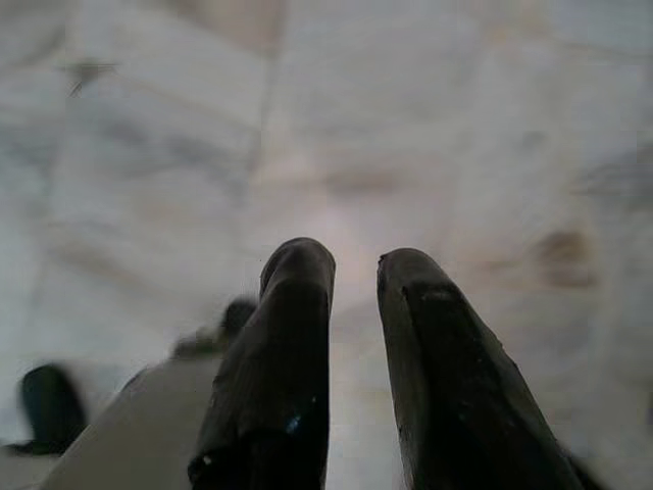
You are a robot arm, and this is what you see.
the point at 565,223 depth value (meters): 0.800
camera depth of the point at 201,229 (meters): 0.649
range the point at 568,305 to the point at 626,223 (meters): 0.207
sensor-to-point at 551,49 distance (meters): 0.809
